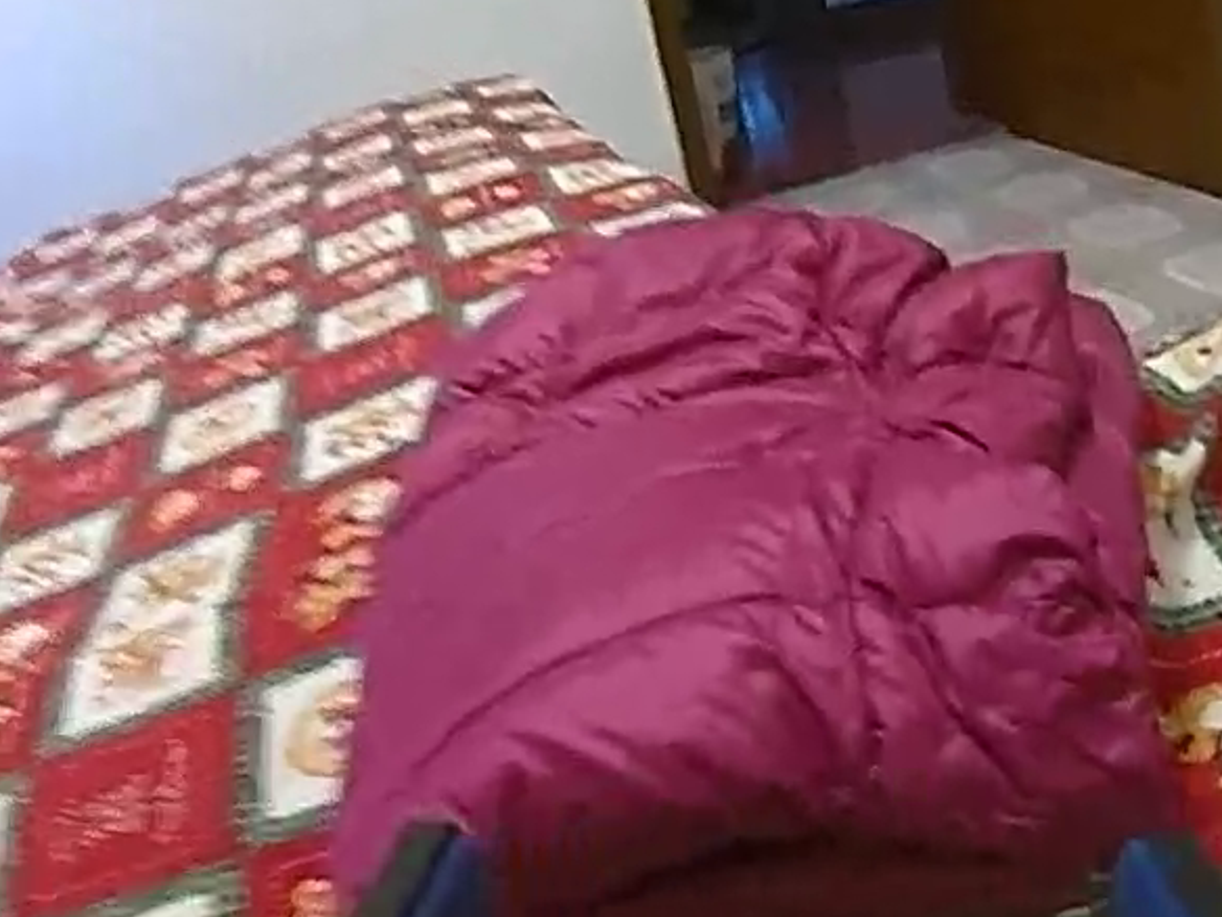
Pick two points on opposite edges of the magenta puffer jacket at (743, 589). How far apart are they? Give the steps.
Physical size ≈ 21.2 cm
Opposite edges: (360, 650), (1143, 527)
Size in pixels = √((1143 − 360)² + (650 − 527)²) = 793 px
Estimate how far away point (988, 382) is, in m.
0.356
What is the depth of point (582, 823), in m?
0.248
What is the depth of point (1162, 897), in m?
0.104
